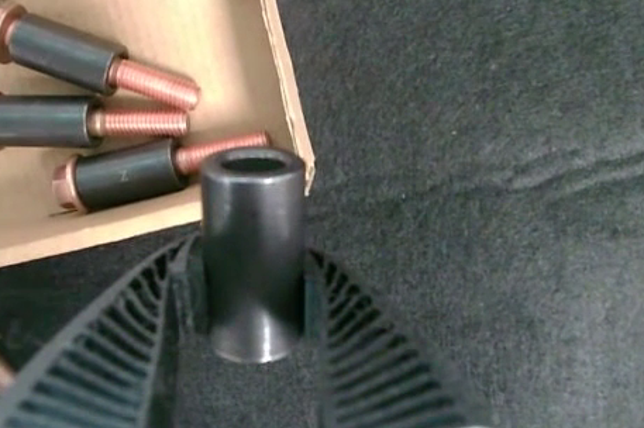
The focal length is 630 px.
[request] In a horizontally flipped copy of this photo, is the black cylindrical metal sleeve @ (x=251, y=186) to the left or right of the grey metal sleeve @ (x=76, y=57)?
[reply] left
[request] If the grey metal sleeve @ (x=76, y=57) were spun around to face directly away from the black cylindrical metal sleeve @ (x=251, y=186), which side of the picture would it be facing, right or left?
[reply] left
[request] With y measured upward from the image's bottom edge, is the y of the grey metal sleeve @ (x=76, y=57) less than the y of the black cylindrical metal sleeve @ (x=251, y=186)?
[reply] no
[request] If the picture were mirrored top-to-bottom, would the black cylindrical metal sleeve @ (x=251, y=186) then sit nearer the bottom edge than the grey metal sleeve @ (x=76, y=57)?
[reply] no
